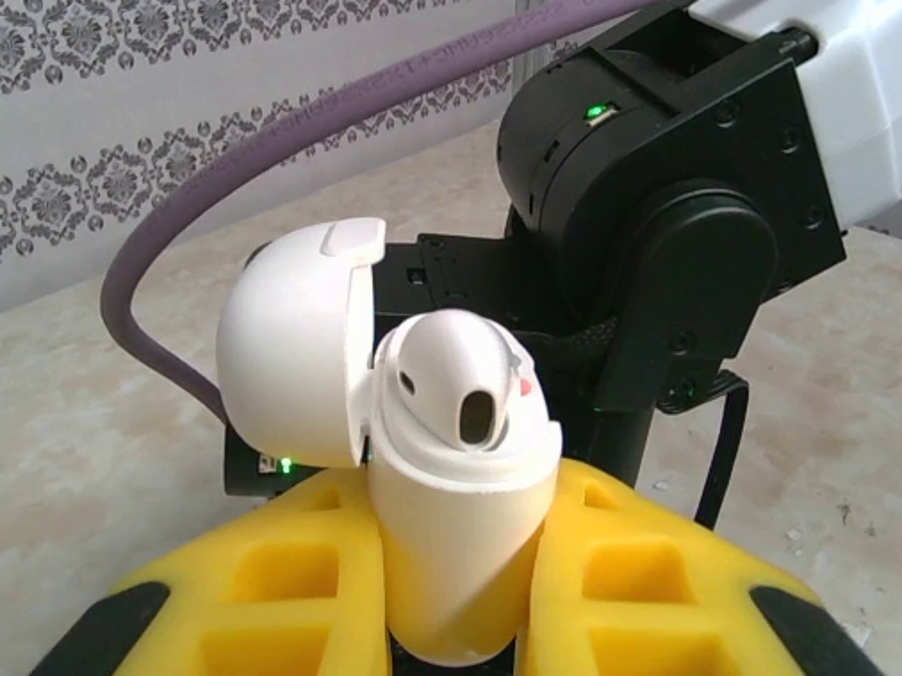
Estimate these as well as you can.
[INFO] the earbud seen at x=453, y=377 breadth: 0.5 inches
